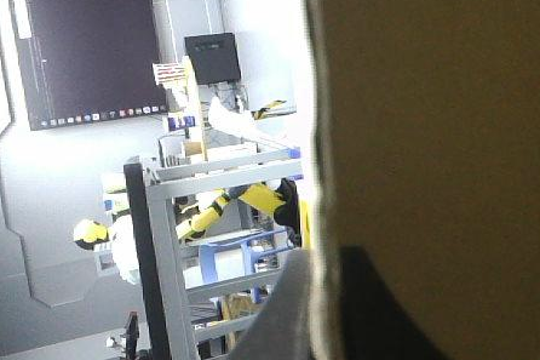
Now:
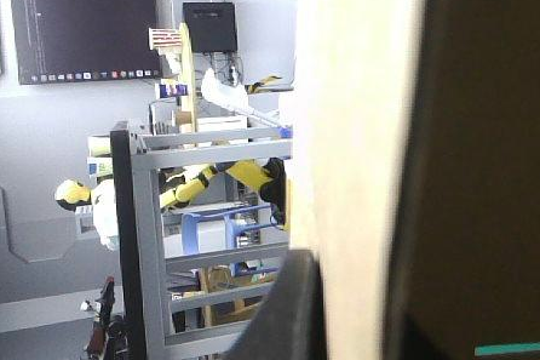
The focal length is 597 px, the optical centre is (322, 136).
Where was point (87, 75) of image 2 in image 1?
[96, 116]
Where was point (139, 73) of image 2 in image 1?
[147, 109]
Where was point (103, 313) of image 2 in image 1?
[129, 347]
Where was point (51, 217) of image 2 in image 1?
[70, 259]
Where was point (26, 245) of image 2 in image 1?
[47, 289]
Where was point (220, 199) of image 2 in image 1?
[236, 228]
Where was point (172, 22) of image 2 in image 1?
[175, 57]
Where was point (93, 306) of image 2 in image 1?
[119, 341]
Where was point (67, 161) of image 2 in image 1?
[82, 203]
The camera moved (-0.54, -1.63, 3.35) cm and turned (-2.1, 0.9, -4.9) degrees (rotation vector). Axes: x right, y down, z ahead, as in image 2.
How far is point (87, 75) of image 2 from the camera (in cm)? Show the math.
Same point in image 1: (96, 116)
Lens distortion: small
Without the rotation = (96, 116) rotated by (2.1, -0.9, 4.9) degrees = (88, 74)
Shift in x = 88 - 87 = 1 px, too small to triangulate
Depth ≈ 563.2 cm
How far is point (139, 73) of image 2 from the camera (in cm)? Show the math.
Same point in image 1: (147, 109)
Lens distortion: small
Without the rotation = (147, 109) rotated by (2.1, -0.9, 4.9) degrees = (140, 71)
Shift in y = 71 - 73 = -2 px, too small to triangulate
Depth ≈ 573.4 cm
